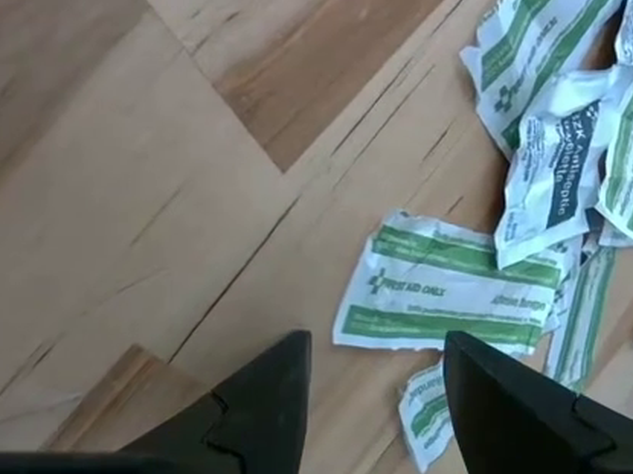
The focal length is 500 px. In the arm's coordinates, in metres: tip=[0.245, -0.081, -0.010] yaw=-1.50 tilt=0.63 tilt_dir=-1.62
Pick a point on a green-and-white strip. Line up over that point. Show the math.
Green-and-white strip: at (458, 287)
Spot straight below the gripper: (337, 330)
Gap right in the picture ≈ 0.043 m
Gap up in the picture ≈ -0.001 m
Picture right, in the arm's axes = (cos(yaw), sin(yaw)) = (cos(-1.50), sin(-1.50)) = (0.071, -0.997)
Picture up, in the arm's axes = (-sin(yaw), cos(yaw)) = (0.997, 0.071)
Move = gap right × picture right + gap up × picture up = 0.043 × (0.071, -0.997) + (-0.001) × (0.997, 0.071) = (0.002, -0.043) m
Goal = tip + move = (0.245, -0.081) + (0.002, -0.043) = (0.247, -0.124) m
Length of the move = √(0.002² + (-0.043)²) = 0.043 m
Lined up already (within 0.02 m)? 0.043 ≥ 0.02, so no
